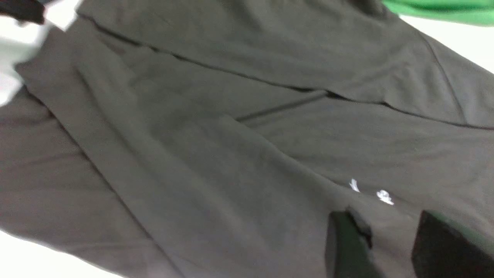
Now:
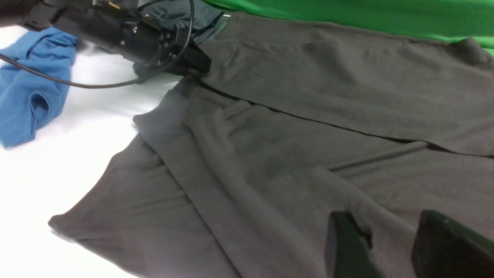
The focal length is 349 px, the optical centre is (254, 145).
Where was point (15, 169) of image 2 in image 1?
out of view
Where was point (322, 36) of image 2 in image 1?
out of view
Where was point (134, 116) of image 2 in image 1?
[15, 64]
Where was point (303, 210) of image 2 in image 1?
[210, 160]
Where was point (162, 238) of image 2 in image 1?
[56, 198]
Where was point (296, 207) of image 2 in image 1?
[203, 158]
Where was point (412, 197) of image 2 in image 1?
[312, 143]
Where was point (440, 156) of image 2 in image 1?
[338, 103]
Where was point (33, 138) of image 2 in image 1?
out of view
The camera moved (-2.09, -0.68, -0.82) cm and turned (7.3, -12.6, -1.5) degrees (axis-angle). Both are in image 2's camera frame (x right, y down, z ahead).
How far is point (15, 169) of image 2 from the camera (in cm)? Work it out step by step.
Same point in image 1: out of view, so can't triangulate
Depth ≈ 56.8 cm
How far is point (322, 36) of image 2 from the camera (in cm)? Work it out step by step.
Same point in image 1: out of view, so can't triangulate
Depth ≈ 58.6 cm
